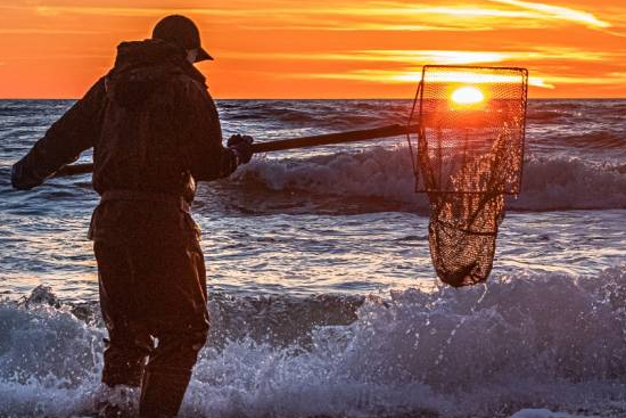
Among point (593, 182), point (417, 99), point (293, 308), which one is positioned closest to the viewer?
point (417, 99)

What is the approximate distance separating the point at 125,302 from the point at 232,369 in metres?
2.10

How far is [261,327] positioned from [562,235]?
6.71 m

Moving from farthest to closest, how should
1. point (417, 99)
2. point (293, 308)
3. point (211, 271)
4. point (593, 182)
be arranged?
point (593, 182), point (211, 271), point (293, 308), point (417, 99)

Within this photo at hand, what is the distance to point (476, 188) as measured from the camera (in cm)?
649

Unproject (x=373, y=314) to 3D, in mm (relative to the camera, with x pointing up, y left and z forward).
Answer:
(-788, -452, 9199)

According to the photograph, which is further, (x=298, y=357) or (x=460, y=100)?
(x=298, y=357)

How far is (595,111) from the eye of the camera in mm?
38192

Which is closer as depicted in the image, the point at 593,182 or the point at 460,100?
the point at 460,100

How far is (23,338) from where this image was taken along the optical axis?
9171 mm

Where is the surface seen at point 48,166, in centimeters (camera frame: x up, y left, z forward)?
(23, 146, 675)

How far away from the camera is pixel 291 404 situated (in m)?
7.96

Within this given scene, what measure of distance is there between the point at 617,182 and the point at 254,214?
21.7 ft

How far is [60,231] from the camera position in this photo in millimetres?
16343

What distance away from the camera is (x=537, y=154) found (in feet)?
80.5

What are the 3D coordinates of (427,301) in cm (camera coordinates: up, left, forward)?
(-71, -88, 953)

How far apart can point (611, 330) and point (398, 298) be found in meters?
1.60

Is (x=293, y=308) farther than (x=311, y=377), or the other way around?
(x=293, y=308)

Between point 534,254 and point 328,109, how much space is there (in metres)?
24.7

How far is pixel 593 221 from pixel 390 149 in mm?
5713

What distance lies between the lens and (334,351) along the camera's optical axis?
29.4 ft

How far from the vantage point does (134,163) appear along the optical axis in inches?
254

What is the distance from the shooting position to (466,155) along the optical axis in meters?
6.48
